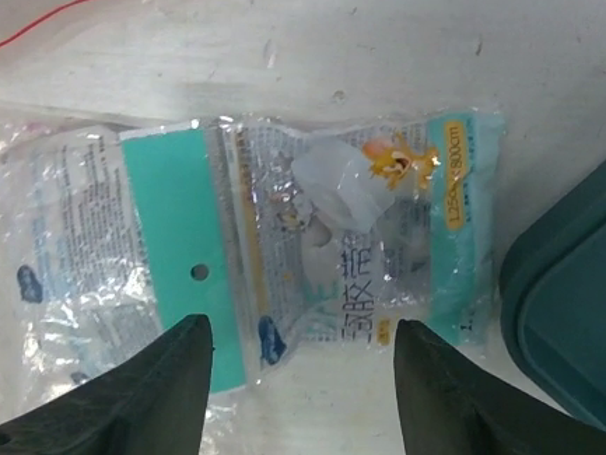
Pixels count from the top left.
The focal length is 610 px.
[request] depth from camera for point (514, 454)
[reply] 6.4 centimetres
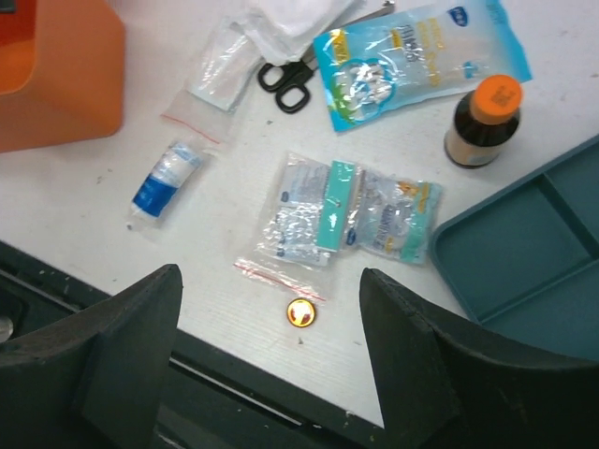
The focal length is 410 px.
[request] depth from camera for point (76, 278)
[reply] 42.6 centimetres
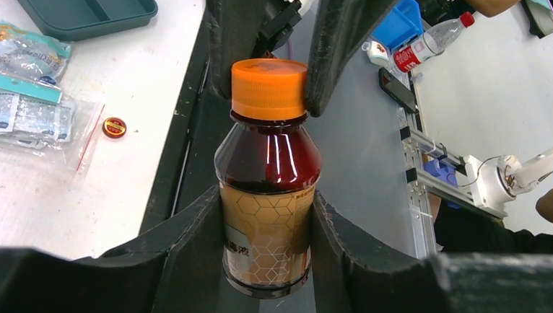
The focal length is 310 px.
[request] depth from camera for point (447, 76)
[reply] 255.7 centimetres
